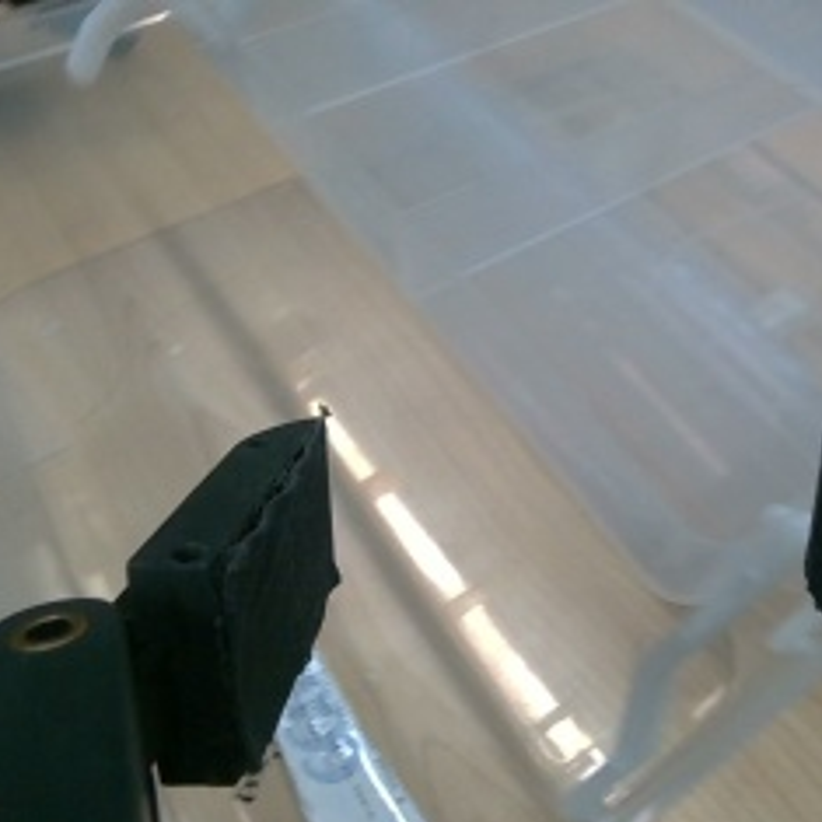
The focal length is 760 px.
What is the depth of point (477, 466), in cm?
28.7
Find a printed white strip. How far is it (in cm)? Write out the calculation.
Pixel: (337, 771)
Edge pixels: (297, 793), (370, 746)
Span in the image = √((370 − 297)² + (793 − 746)²) = 87 px
Actual span ≈ 2.4 cm
Depth = focal length × actual span ÷ span in the image = 760 × 2.4 ÷ 87 = 21.0 cm
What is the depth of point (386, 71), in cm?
42.8
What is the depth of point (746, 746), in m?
0.234
